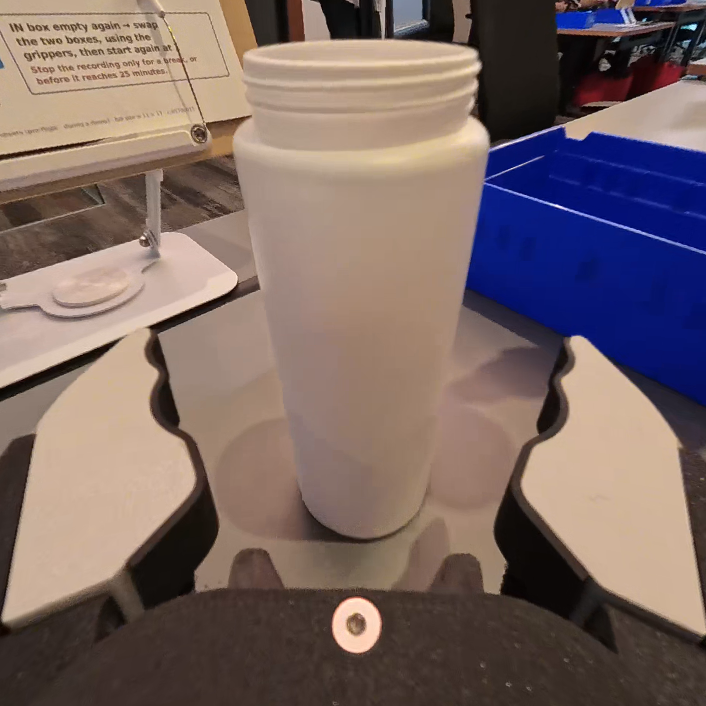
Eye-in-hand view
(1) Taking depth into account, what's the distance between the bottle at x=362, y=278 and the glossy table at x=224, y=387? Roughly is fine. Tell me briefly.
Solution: roughly 21cm
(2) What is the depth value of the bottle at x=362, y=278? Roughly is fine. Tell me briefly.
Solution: Looks like 11cm.
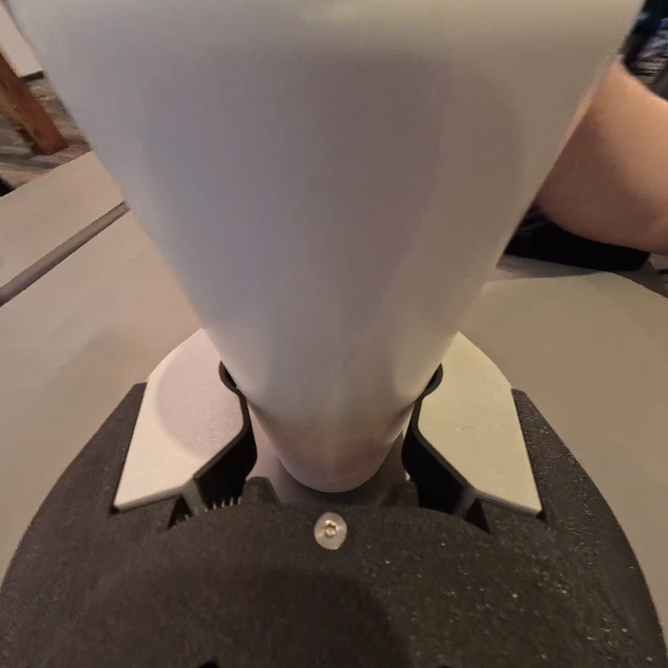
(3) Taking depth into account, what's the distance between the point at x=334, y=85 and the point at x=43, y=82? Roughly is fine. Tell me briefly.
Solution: roughly 550cm
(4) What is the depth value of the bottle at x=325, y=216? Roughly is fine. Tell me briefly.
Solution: Looks like 4cm.
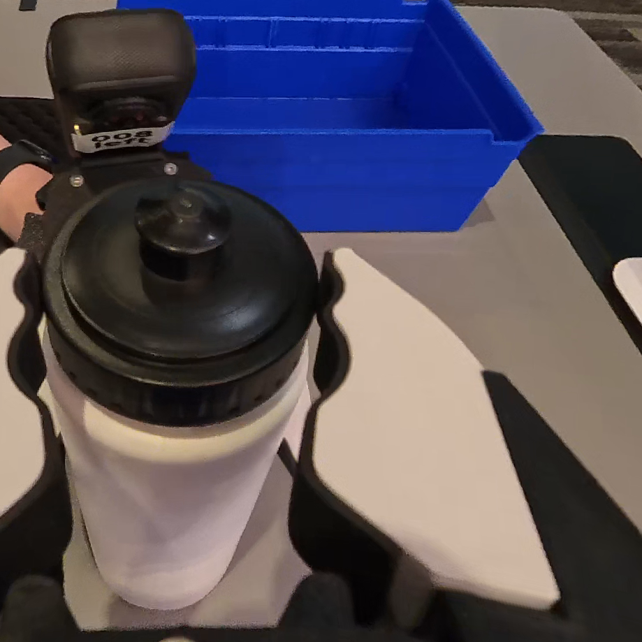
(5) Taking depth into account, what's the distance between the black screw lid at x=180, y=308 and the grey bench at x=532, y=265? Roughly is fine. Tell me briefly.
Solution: roughly 41cm
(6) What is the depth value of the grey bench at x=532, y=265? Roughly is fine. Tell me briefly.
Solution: Looks like 48cm.
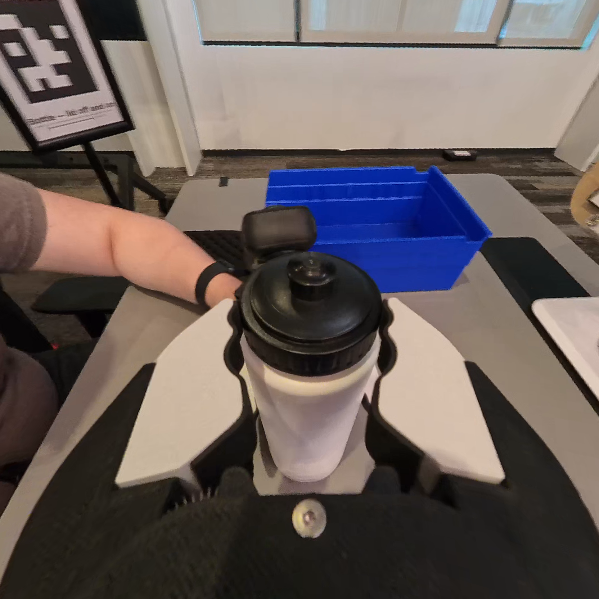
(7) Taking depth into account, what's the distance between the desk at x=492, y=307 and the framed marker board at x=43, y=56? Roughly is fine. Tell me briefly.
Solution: roughly 100cm
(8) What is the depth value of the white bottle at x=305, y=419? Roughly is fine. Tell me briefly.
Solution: Looks like 15cm.
